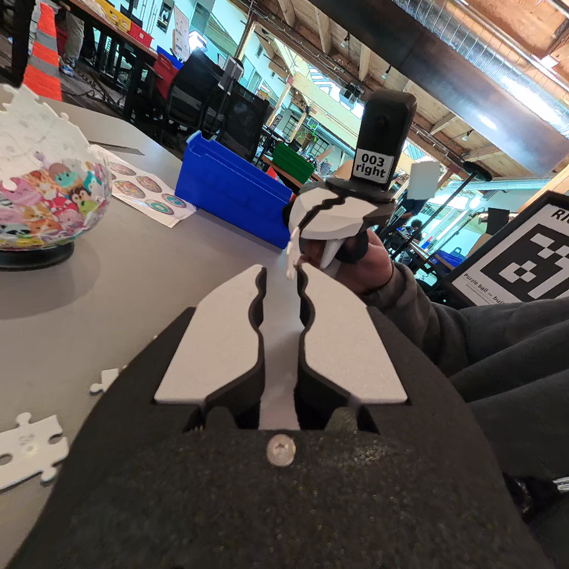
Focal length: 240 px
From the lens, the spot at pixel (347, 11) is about 3114 mm away.
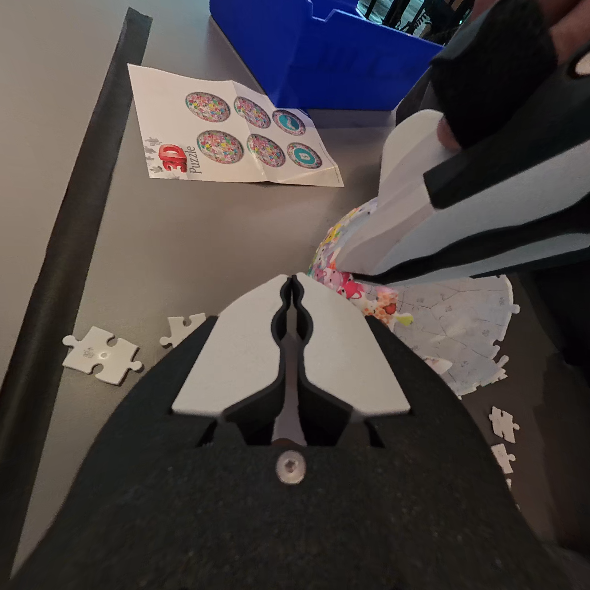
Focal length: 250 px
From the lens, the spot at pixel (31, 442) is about 123 mm away.
